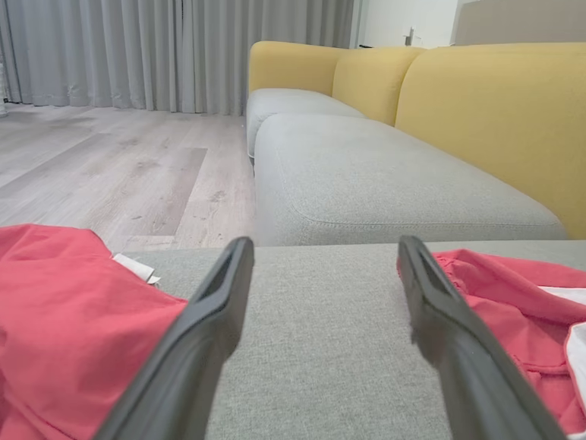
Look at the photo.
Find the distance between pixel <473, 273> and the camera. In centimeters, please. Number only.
26.5
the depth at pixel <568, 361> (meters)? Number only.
0.216
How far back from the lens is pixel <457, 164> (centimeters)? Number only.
89.9
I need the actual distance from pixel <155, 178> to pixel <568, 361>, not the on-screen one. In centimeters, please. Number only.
172.5
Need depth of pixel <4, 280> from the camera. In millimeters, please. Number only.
225
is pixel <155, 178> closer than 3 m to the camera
yes
